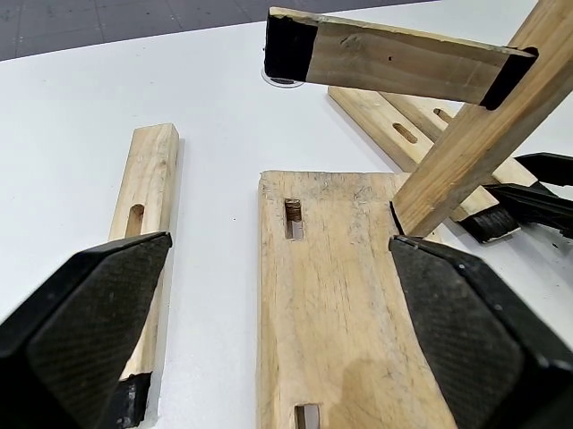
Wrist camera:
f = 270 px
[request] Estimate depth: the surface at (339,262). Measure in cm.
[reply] 19.1
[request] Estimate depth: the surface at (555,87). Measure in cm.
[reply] 11.6
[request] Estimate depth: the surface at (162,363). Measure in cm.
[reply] 17.3
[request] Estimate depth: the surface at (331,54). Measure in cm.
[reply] 11.4
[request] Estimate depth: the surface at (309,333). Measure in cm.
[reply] 16.4
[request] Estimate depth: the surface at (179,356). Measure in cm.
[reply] 17.6
